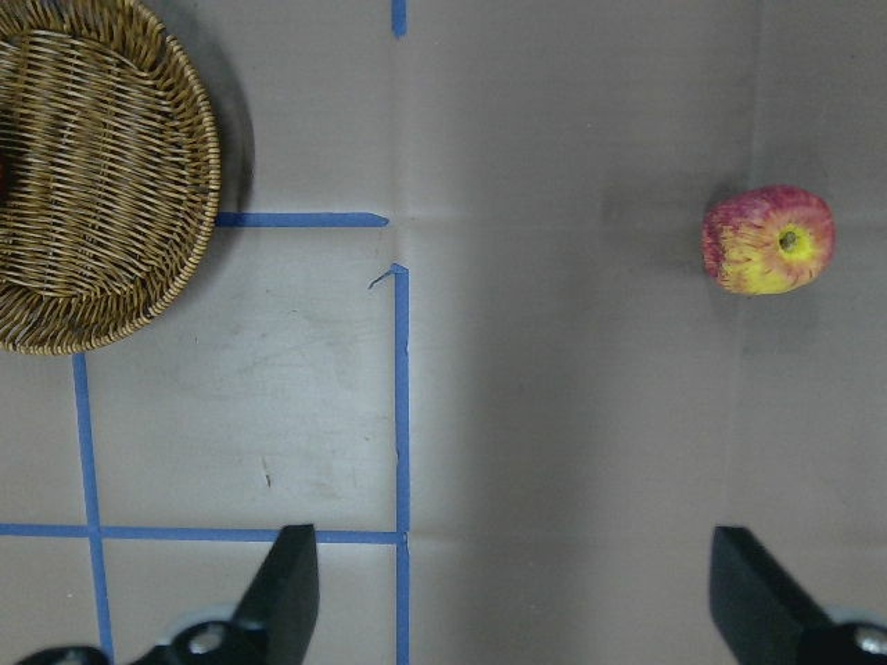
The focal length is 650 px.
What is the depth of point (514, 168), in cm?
43.3
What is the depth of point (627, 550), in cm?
48.2
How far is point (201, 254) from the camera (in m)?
0.411
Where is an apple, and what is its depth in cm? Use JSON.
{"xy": [768, 236], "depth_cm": 37.5}
